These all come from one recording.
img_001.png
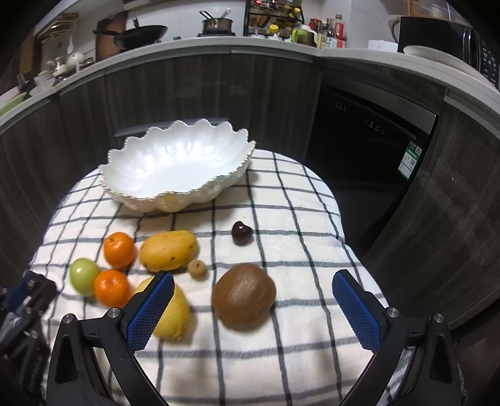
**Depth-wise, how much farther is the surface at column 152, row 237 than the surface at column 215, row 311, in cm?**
4 centimeters

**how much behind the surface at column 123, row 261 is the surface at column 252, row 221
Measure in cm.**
9 centimeters

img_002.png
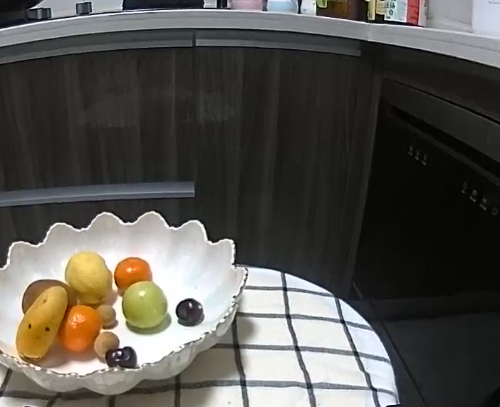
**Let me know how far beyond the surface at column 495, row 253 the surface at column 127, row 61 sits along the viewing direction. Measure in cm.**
32 centimeters

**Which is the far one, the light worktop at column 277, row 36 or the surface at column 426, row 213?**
the light worktop at column 277, row 36

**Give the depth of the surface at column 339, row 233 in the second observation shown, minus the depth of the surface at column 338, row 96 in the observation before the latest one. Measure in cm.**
53 centimeters

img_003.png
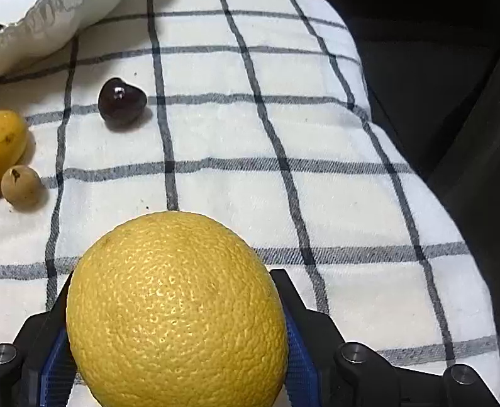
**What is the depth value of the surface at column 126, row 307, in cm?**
7 centimeters

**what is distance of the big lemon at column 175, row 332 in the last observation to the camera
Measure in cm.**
7 centimeters

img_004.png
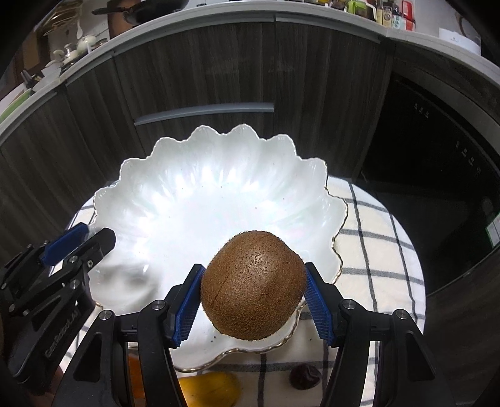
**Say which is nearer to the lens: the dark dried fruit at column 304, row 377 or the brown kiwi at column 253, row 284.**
the brown kiwi

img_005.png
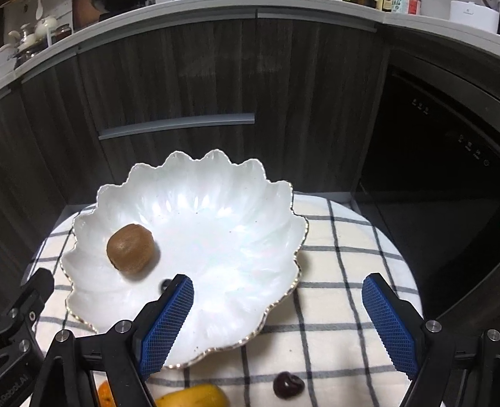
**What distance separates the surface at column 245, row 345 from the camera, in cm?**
22 centimeters

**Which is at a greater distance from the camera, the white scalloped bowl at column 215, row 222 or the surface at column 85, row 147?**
the surface at column 85, row 147

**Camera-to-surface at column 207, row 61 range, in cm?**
62 centimeters

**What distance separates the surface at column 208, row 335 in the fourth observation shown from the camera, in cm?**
14 centimeters

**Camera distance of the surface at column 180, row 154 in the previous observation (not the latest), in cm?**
26 centimeters

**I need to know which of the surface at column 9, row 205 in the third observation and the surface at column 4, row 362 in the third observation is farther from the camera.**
the surface at column 9, row 205 in the third observation

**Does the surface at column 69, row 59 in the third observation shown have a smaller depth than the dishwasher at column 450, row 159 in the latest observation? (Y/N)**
Y

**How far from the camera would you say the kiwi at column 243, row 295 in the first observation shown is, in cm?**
16 centimeters

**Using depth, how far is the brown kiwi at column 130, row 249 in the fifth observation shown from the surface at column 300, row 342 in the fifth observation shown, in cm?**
21 centimeters

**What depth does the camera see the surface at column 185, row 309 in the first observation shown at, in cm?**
15 centimeters

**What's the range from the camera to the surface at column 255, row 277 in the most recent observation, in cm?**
26 centimeters

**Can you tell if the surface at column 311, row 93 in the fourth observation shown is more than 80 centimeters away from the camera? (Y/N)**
N

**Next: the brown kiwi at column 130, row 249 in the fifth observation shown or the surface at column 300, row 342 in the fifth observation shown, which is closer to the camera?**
the surface at column 300, row 342 in the fifth observation shown

